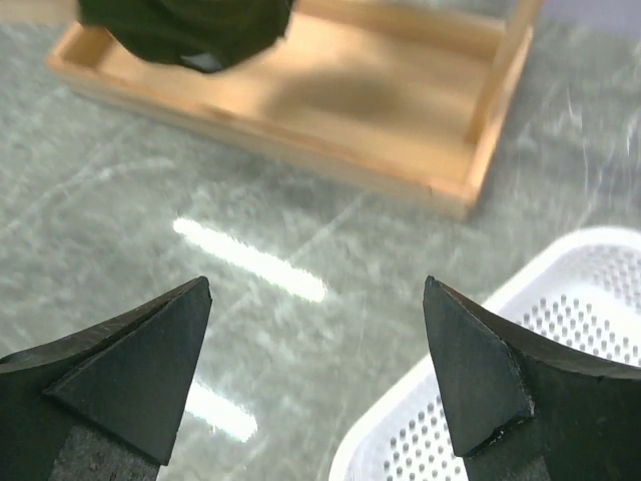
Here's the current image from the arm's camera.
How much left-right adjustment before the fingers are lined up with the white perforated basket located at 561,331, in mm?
Around 234 millimeters to the right.
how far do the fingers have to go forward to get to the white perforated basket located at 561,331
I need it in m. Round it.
I'd say 0.10 meters.
